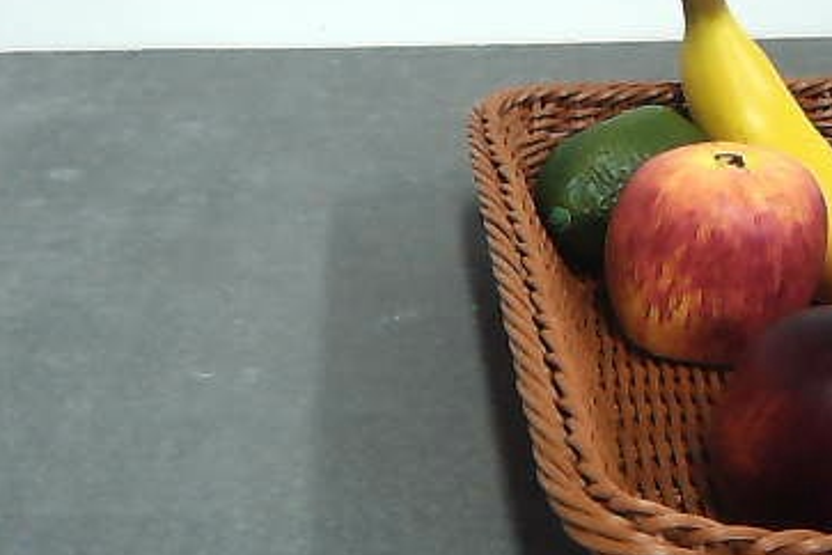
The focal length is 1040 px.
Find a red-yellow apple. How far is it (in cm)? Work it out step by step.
Location: (716, 232)
Edges: (699, 360), (730, 142)
Size in the image = √((730 - 699)² + (360 - 142)²) = 220 px
True size ≈ 7.1 cm
Depth = focal length × true size / size in the image = 1040 × 7.1 / 220 = 33.6 cm
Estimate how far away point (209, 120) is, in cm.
59.3
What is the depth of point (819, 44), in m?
0.698
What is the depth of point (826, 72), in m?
0.653
